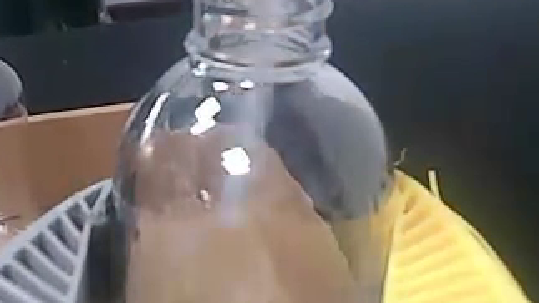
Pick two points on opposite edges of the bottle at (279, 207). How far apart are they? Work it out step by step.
Actual span ~ 4.0 cm
Edges: (113, 207), (391, 207)
Span in the image = 391 - 113 = 278 px
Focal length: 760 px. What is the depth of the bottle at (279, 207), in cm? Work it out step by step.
Depth = focal length * actual span / span in the image = 760 * 4.0 / 278 = 10.9 cm
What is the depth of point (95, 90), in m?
0.457
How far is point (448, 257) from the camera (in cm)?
10.2
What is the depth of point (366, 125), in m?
0.109
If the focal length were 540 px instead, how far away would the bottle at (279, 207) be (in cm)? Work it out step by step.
Depth = focal length * actual span / span in the image = 540 * 4.0 / 278 = 7.8 cm
